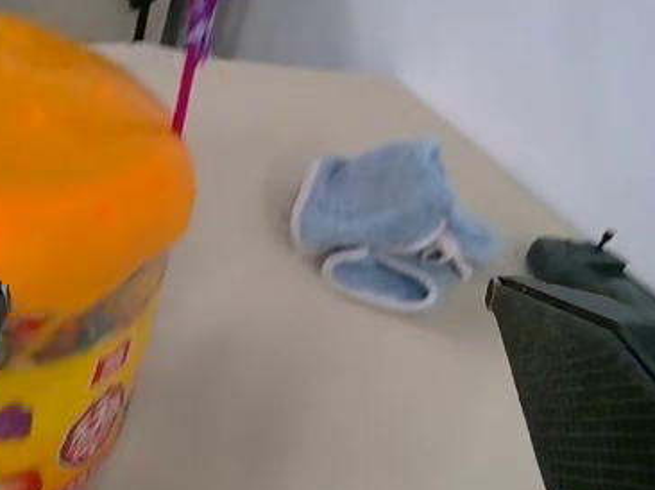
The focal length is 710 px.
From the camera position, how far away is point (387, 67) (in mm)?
1037

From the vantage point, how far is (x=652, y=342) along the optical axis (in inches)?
3.11

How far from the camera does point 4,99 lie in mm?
172

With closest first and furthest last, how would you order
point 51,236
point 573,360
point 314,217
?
point 573,360 → point 51,236 → point 314,217

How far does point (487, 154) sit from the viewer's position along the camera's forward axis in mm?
882

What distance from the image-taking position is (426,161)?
56.1cm

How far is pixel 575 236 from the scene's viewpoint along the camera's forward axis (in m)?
0.766

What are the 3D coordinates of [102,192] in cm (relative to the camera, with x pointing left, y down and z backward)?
(5.9, -1.4, -17.7)

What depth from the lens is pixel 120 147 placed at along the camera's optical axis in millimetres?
188

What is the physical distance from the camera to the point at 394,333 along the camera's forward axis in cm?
51.7

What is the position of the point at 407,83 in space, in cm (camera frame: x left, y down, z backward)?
(-10.6, -22.4, -100.0)

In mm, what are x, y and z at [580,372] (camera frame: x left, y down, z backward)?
(-29, 15, -85)

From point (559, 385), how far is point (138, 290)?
0.143m

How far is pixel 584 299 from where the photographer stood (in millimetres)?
92

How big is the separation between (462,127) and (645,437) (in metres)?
0.869

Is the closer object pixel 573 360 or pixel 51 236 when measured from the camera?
pixel 573 360

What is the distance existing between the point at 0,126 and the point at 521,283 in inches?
5.17

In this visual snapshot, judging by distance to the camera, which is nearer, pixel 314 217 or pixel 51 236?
pixel 51 236

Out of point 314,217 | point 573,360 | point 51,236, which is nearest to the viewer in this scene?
point 573,360

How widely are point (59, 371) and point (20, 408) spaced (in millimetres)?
16

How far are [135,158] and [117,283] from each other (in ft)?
0.116

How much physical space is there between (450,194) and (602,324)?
0.485 meters
